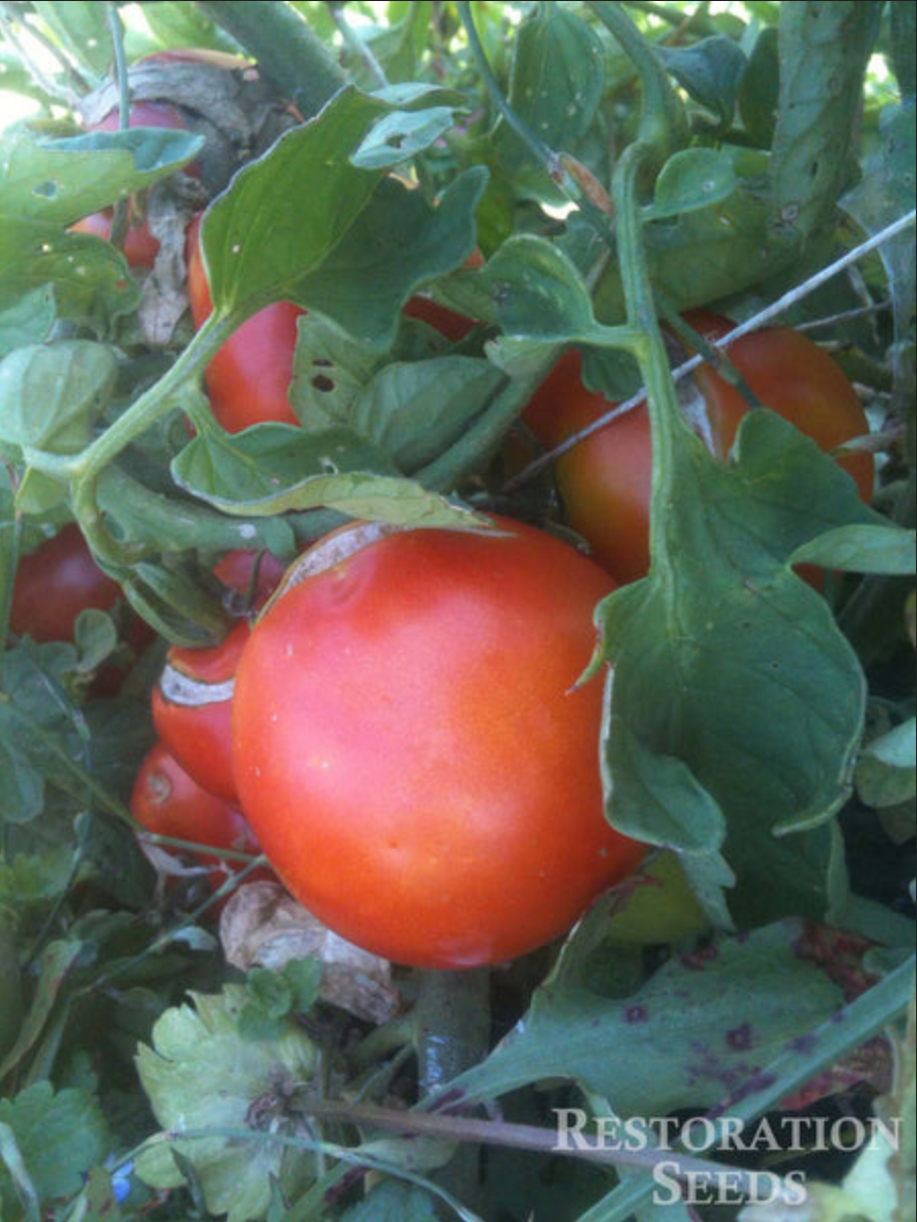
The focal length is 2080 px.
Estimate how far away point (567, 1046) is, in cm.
35.4
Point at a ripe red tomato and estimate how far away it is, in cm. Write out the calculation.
Position in the image: (430, 743)
Opposite edges: (409, 531), (456, 966)
Apparent size = √((456 - 409)² + (966 - 531)²) = 438 px
True size ≈ 7.4 cm
Distance from the camera = focal length × true size / apparent size = 2080 × 7.4 / 438 = 35.1 cm
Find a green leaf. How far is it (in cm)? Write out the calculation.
Position in the image: (738, 670)
Opposite edges: (734, 915), (748, 413)
Apparent size = √((748 - 734)² + (915 - 413)²) = 502 px
True size ≈ 8.2 cm
Distance from the camera = focal length × true size / apparent size = 2080 × 8.2 / 502 = 34.0 cm
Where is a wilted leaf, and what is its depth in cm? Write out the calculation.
Position in the image: (666, 1028)
Opposite edges: (450, 1087), (831, 984)
Apparent size = √((831 - 450)² + (1087 - 984)²) = 395 px
True size ≈ 6.6 cm
Distance from the camera = focal length × true size / apparent size = 2080 × 6.6 / 395 = 34.8 cm
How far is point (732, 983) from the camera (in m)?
0.348
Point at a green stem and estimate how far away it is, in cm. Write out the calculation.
Position in the image: (652, 343)
Opposite edges: (626, 149), (666, 567)
Apparent size = √((666 - 626)² + (567 - 149)²) = 420 px
True size ≈ 6.7 cm
Distance from the camera = focal length × true size / apparent size = 2080 × 6.7 / 420 = 33.2 cm
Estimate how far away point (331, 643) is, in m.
0.357
